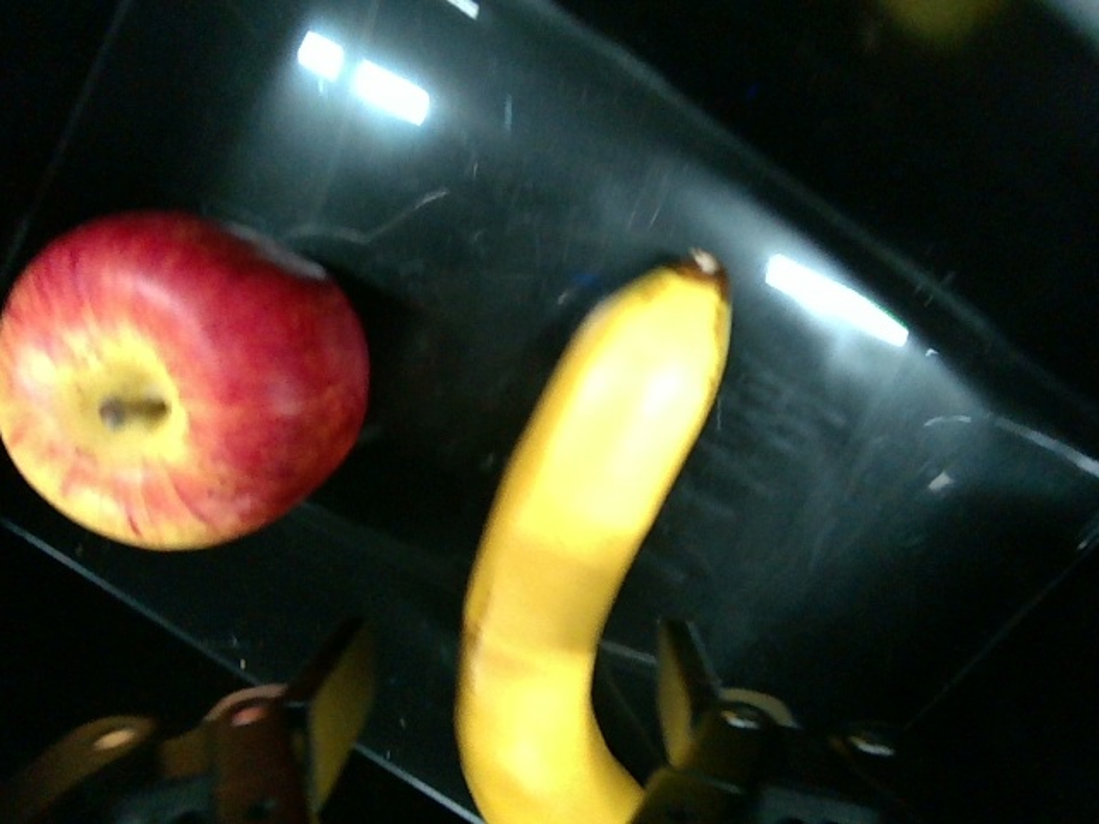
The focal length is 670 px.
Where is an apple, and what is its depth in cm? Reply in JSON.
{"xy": [181, 378], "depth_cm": 12.2}
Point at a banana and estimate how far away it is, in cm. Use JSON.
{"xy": [576, 550], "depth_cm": 15.3}
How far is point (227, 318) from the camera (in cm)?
12.2
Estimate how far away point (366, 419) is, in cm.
19.2
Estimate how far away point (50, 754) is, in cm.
10.1
